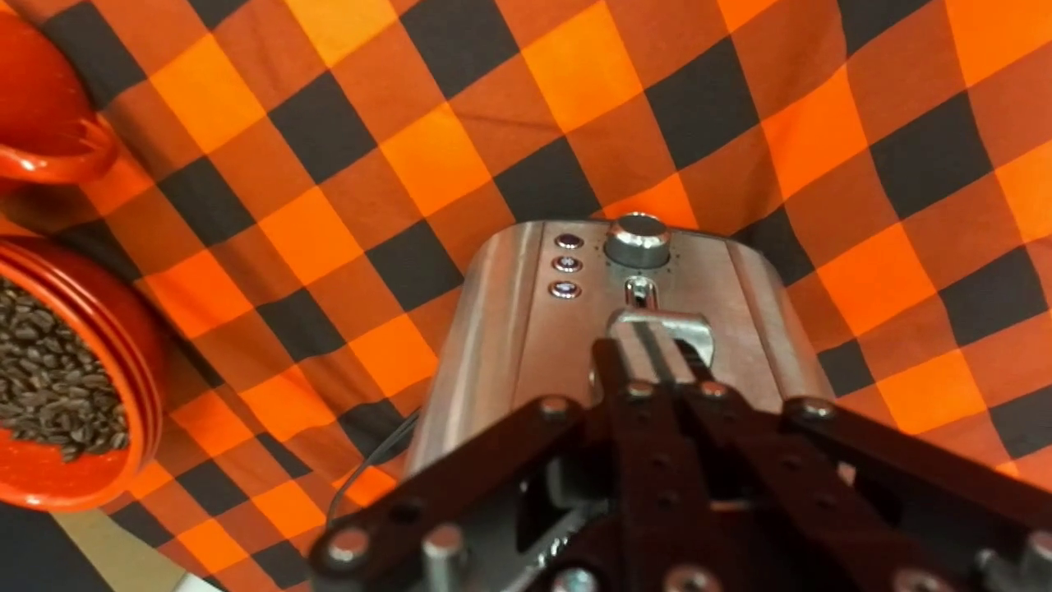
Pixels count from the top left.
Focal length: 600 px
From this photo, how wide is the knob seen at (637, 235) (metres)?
roughly 0.025 metres
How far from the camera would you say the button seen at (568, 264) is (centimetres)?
roughly 24.8 centimetres
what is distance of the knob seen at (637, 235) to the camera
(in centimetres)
roughly 24.4 centimetres
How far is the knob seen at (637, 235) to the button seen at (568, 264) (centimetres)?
roughly 3.0 centimetres
